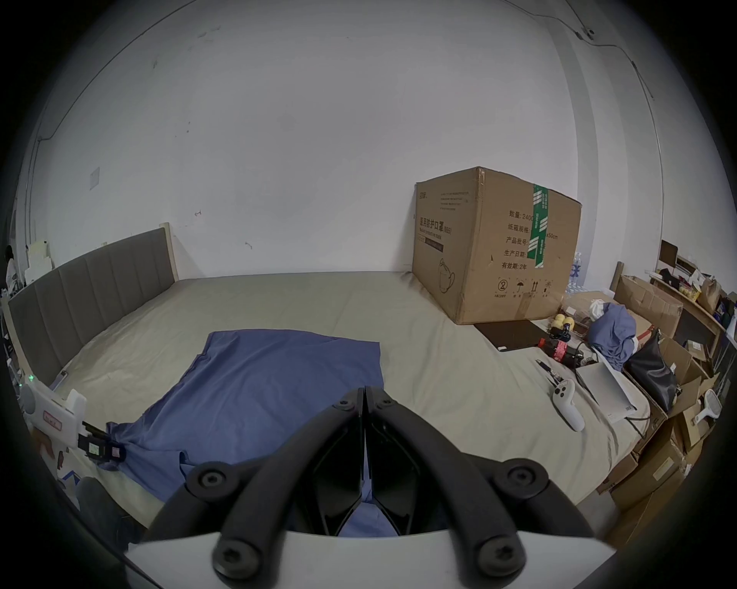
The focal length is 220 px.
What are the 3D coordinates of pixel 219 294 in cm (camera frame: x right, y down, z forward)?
(-68.0, -0.2, 84.8)

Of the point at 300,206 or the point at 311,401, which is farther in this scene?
the point at 300,206

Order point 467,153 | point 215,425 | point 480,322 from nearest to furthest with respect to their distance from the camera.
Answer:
point 215,425
point 480,322
point 467,153

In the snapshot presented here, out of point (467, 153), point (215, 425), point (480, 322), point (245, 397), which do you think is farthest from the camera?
point (467, 153)

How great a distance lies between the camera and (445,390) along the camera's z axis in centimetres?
41.7

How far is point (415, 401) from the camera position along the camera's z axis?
394mm

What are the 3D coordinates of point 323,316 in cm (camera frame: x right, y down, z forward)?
(-14.9, 7.0, 70.3)

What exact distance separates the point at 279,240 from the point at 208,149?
0.721 m

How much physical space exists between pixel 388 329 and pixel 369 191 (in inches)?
29.75

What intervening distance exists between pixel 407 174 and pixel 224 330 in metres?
1.088

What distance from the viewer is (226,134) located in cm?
81.2

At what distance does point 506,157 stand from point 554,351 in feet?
3.864

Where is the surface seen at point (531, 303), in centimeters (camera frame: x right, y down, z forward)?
(61.4, 3.1, 67.3)

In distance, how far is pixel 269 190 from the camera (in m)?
0.982

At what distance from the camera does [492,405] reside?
366 millimetres

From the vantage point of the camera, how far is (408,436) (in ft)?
0.210

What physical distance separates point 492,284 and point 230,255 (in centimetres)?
129.5

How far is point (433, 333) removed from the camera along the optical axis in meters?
0.627

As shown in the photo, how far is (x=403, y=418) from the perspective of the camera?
0.245 ft

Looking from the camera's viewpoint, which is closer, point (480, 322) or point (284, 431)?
point (284, 431)

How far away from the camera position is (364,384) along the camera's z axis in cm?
42.8

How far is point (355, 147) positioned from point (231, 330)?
1000mm

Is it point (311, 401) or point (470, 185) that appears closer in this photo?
point (311, 401)
